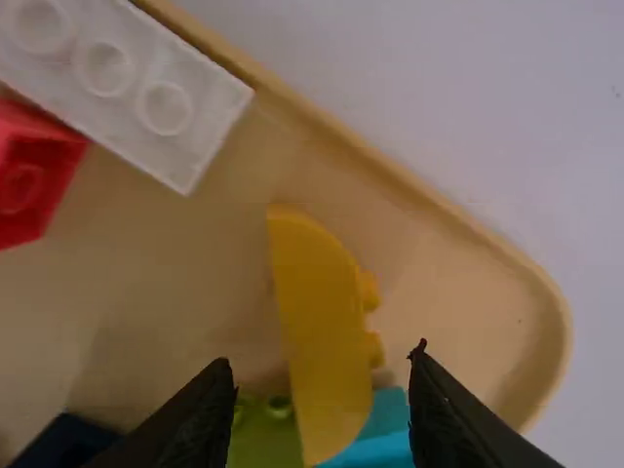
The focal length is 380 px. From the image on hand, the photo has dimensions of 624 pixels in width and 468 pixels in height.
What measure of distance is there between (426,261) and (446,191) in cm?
2.3

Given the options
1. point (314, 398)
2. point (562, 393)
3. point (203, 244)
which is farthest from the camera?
point (562, 393)

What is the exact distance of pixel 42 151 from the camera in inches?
3.55

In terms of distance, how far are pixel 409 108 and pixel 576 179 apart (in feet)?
0.207

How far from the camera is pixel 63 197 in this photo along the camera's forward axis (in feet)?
0.345

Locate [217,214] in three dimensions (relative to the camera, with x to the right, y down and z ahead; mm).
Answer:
(-30, -7, 111)

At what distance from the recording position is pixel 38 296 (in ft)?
0.360

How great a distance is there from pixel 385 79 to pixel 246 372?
0.331ft

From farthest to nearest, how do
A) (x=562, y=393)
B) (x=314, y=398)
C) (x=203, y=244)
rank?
(x=562, y=393)
(x=203, y=244)
(x=314, y=398)

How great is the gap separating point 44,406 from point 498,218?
0.511 feet

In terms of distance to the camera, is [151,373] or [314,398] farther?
[151,373]

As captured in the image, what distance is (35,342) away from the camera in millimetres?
112

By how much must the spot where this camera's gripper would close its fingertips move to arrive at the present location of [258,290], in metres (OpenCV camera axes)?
(-0.019, -0.018, 0.023)

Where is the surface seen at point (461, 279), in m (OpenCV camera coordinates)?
(0.047, 0.014, 0.125)

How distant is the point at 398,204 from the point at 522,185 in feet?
0.144

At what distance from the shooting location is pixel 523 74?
11.8 cm

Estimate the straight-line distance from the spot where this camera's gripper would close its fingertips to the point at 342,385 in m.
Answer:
0.006

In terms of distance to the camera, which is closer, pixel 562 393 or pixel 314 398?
pixel 314 398

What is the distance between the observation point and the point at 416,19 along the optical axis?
111 millimetres

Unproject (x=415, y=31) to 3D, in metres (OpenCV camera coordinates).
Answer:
(0.028, -0.061, 0.112)

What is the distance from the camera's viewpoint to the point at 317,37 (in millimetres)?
109

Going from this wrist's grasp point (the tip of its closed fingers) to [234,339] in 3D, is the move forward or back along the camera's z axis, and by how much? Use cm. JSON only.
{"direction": "forward", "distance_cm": 2.5}

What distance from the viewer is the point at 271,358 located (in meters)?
0.122

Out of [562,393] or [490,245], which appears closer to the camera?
[490,245]

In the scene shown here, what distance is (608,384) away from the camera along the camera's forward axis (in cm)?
14.5

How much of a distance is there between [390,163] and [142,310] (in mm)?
85

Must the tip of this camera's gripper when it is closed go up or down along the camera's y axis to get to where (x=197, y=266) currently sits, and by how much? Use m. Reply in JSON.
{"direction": "up", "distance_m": 0.026}
